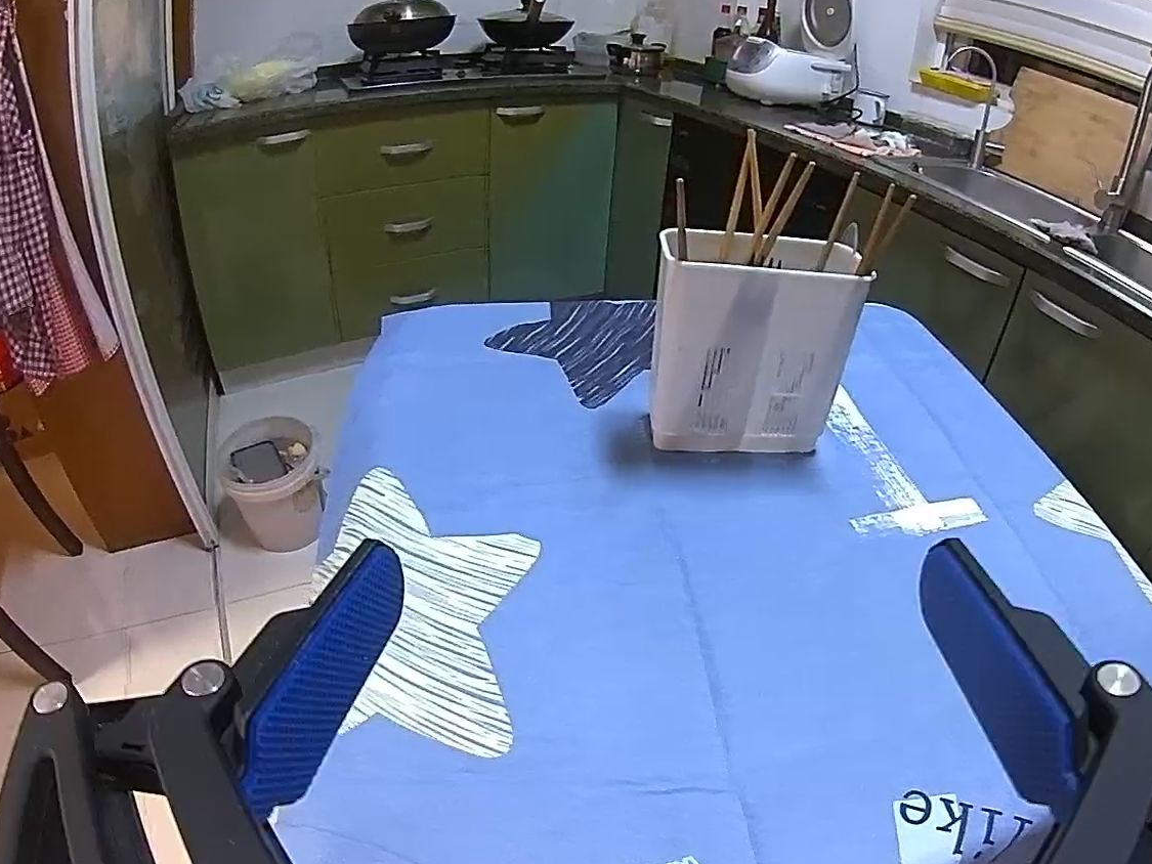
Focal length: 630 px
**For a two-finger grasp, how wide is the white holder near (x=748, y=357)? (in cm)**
13.9 cm

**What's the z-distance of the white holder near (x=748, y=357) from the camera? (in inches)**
17.2 in

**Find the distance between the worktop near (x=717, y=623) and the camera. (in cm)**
35.2 cm

